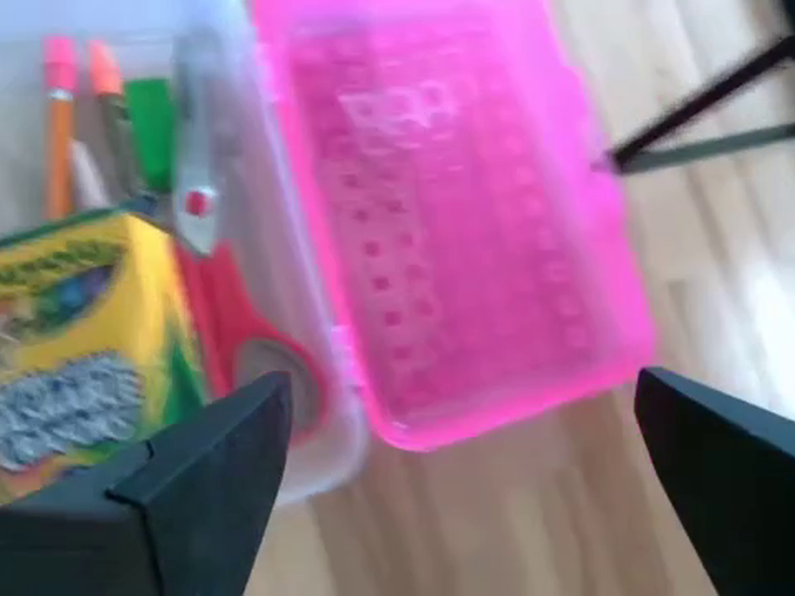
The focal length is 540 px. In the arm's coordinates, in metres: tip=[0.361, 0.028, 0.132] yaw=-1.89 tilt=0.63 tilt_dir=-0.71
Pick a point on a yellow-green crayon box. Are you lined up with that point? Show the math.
Yellow-green crayon box: at (63, 336)
Spot straight below the gripper: (361, 406)
Offset right in the image ≈ -0.104 m
Offset up in the image ≈ 0.018 m
Image right, in the arm's axes = (cos(yaw), sin(yaw)) = (cos(-1.89), sin(-1.89)) = (-0.314, -0.949)
Image up, in the arm's axes = (-sin(yaw), cos(yaw)) = (0.949, -0.314)
Move = offset right × image right + offset up × image up = -0.104 × (-0.314, -0.949) + 0.018 × (0.949, -0.314) = (0.050, 0.093) m
New position = tip + move = (0.361, 0.028) + (0.050, 0.093) = (0.411, 0.121) m
Distance to move = √(0.050² + 0.093²) = 0.106 m
Lined up (within 0.02 m)? 0.106 ≥ 0.02, so no
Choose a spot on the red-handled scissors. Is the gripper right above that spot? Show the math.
Red-handled scissors: at (247, 350)
Spot straight below the gripper: (361, 406)
Offset right in the image ≈ -0.050 m
Offset up in the image ≈ 0.023 m
Image right, in the arm's axes = (cos(yaw), sin(yaw)) = (cos(-1.89), sin(-1.89)) = (-0.314, -0.949)
Image up, in the arm's axes = (-sin(yaw), cos(yaw)) = (0.949, -0.314)
Move = offset right × image right + offset up × image up = -0.050 × (-0.314, -0.949) + 0.023 × (0.949, -0.314) = (0.038, 0.040) m
New position = tip + move = (0.361, 0.028) + (0.038, 0.040) = (0.399, 0.068) m
Distance to move = √(0.038² + 0.040²) = 0.055 m
Lined up (within 0.02 m)? 0.055 ≥ 0.02, so no
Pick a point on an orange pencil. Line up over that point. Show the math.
Orange pencil: at (58, 43)
Spot straight below the gripper: (361, 406)
Offset right in the image ≈ -0.137 m
Offset up in the image ≈ 0.151 m
Image right, in the arm's axes = (cos(yaw), sin(yaw)) = (cos(-1.89), sin(-1.89)) = (-0.314, -0.949)
Image up, in the arm's axes = (-sin(yaw), cos(yaw)) = (0.949, -0.314)
Move = offset right × image right + offset up × image up = -0.137 × (-0.314, -0.949) + 0.151 × (0.949, -0.314) = (0.186, 0.083) m
New position = tip + move = (0.361, 0.028) + (0.186, 0.083) = (0.547, 0.111) m
Distance to move = √(0.186² + 0.083²) = 0.204 m
Lined up before moving (within 0.02 m)? 0.204 ≥ 0.02, so no
